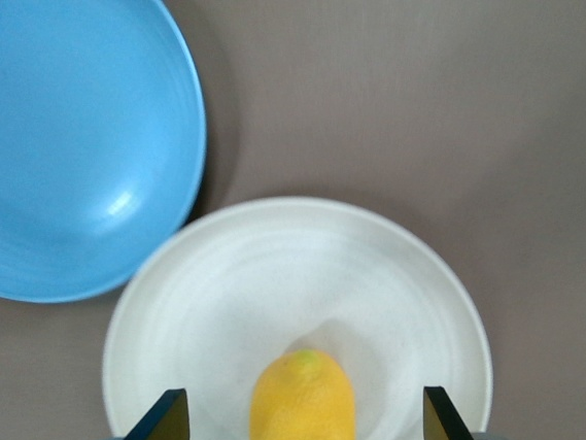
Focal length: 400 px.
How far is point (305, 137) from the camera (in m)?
0.238
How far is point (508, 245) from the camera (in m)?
0.247
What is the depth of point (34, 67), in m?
0.226
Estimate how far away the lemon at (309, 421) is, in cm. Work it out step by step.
Physical span ≈ 5.6 cm
Endpoints: (249, 421), (355, 421)
Apparent span = 355 − 249 = 106 px
Distance from the camera = focal length × physical span ÷ apparent span = 400 × 5.6 ÷ 106 = 21.1 cm
